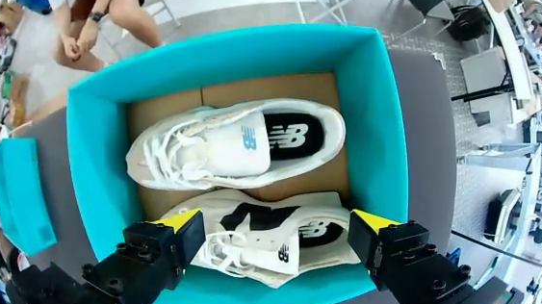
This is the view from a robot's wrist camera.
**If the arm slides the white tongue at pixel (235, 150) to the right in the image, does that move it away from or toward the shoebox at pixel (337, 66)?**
Toward.

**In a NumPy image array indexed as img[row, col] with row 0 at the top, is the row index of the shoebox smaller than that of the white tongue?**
Yes.

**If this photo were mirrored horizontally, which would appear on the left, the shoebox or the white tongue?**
The shoebox.

